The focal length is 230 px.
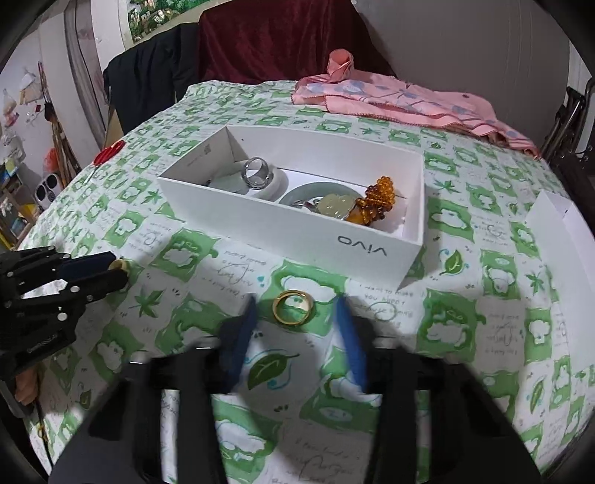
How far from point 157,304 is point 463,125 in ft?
1.49

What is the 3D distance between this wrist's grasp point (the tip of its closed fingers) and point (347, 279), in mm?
34

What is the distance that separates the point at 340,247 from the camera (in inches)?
4.66

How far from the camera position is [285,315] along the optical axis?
124 mm

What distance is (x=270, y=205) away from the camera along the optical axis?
11.6 centimetres

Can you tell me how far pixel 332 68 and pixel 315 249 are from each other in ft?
1.62

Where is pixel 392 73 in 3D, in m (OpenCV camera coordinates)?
(0.290, -0.512, 0.499)

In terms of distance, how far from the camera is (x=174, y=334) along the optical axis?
11.7 centimetres

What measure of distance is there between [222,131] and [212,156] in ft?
0.09

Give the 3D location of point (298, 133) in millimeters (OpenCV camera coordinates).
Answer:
(2, -94, 177)

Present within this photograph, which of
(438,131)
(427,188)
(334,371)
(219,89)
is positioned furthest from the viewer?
(219,89)

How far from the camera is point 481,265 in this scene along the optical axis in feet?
0.42

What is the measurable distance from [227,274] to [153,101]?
3.116ft

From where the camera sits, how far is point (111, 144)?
2.376 ft

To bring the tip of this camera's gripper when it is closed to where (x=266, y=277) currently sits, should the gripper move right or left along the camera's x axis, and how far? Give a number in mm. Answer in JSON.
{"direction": "left", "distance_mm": 19}

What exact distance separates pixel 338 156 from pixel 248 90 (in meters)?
0.43

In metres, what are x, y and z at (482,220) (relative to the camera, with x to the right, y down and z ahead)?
(0.170, -0.021, 0.155)

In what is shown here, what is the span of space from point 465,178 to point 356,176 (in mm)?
139

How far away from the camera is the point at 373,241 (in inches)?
4.12

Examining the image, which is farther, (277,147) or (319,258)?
(277,147)

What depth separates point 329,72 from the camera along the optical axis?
1.336 ft

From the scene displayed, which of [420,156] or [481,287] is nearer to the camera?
[481,287]

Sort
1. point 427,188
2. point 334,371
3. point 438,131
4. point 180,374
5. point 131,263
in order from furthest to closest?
point 438,131, point 427,188, point 131,263, point 334,371, point 180,374

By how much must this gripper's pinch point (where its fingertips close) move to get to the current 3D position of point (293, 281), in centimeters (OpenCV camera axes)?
(-0.2, -1.4, 0.8)

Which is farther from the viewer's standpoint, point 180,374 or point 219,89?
point 219,89

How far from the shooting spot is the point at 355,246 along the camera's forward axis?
11.3 cm

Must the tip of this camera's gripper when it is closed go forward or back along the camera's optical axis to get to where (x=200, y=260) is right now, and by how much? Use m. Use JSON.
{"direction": "forward", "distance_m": 0.022}
